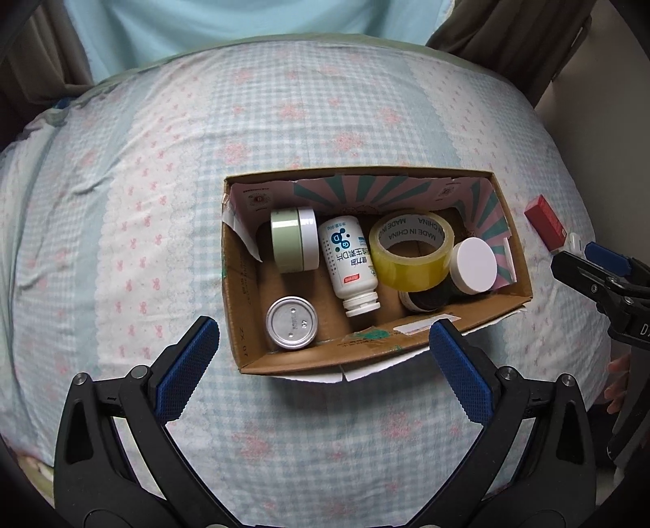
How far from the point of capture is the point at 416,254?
311mm

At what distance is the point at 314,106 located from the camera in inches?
14.72

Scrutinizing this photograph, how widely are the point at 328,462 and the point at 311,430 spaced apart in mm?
53

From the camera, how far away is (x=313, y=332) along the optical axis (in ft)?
0.767

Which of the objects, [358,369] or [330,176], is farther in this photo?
[330,176]

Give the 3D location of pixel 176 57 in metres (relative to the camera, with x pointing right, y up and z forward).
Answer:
(-0.371, 0.476, 0.400)

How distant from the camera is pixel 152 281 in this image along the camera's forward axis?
26.6cm

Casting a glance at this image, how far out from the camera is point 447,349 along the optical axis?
0.296ft

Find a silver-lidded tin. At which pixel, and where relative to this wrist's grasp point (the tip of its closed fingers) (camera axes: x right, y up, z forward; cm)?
(291, 323), offset (-3.3, -3.9, 10.5)

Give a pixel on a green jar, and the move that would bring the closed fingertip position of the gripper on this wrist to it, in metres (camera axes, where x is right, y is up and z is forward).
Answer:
(293,240), offset (-0.029, 0.042, 0.103)

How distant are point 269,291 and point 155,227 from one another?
188 millimetres

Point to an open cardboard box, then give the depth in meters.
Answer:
[410, 346], 0.185 meters

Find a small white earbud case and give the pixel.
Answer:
(574, 243)

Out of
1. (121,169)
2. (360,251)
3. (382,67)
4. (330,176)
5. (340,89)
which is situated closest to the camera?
(330,176)

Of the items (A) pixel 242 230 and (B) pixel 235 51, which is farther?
(B) pixel 235 51

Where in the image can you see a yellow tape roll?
(410, 252)

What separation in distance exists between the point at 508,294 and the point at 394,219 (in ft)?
0.581

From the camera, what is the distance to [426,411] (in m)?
0.252

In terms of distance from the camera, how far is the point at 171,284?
0.884 feet

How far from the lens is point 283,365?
175 mm

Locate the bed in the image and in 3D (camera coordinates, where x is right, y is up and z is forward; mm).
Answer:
(284, 122), at (-64, 199, 357)

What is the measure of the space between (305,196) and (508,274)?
258mm

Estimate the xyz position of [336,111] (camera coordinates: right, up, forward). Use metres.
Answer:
(0.019, 0.230, 0.375)
